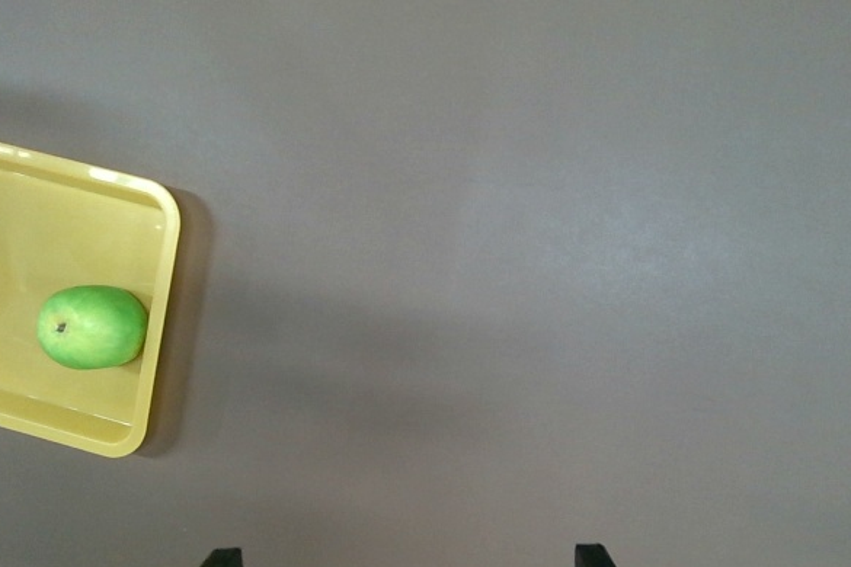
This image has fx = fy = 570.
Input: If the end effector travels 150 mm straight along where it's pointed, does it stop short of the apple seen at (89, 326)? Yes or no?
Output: yes
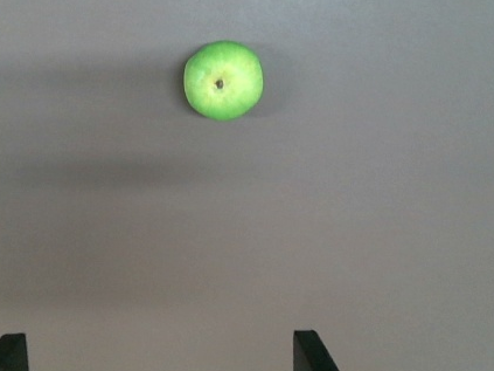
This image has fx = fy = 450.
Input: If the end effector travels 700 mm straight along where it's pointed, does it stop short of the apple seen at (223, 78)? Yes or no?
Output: no
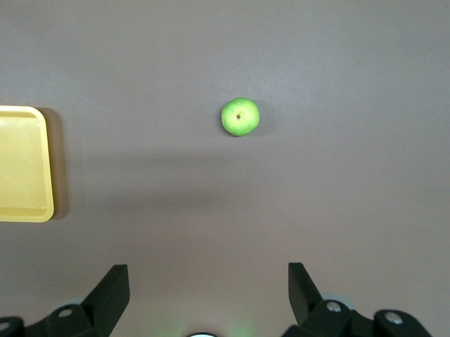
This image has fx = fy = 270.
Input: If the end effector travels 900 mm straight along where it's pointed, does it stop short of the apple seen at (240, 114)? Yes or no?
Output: no
